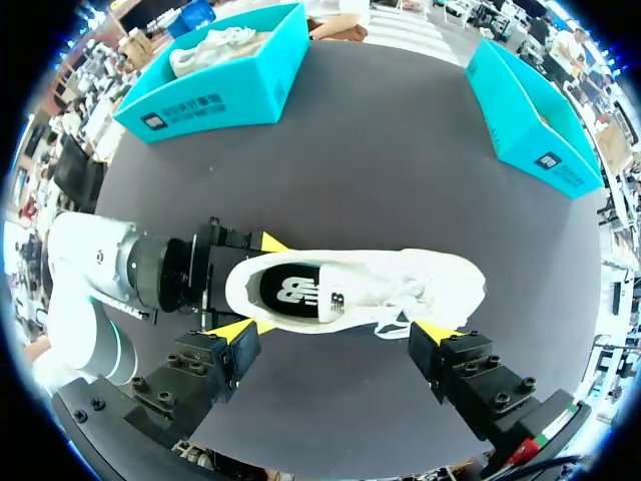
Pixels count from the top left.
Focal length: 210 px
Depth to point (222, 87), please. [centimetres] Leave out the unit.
20.6
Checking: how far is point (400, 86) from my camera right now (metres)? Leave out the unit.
0.314
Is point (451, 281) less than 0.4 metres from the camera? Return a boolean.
True
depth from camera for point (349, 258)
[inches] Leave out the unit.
7.3
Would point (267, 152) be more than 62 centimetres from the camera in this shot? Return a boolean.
False
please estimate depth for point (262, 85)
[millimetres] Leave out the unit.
216
